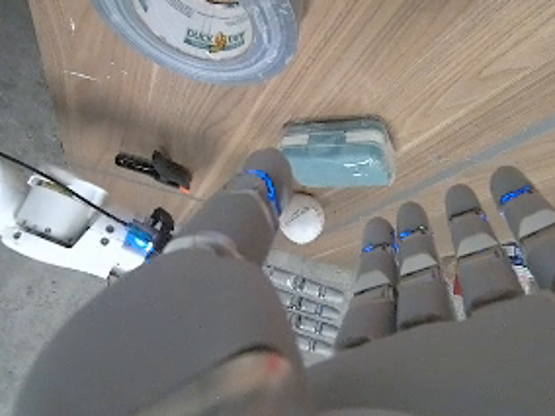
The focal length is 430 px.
Give the range difference of the spot at x=18, y=266 relative to the spot at x=86, y=227. Reply in plain English. Answer: It's 18.4 inches farther away.
Give the range difference of the spot at x=448, y=102 relative to the spot at x=495, y=41. Reply in plain English. Answer: It's 3.1 inches farther away.
What's the depth to the spot at x=110, y=67? Reply in plain English. Answer: Its depth is about 18.2 inches.
How far away does the spot at x=67, y=28 sit from the point where this was shot? Reply in plain English. Answer: 16.3 inches.
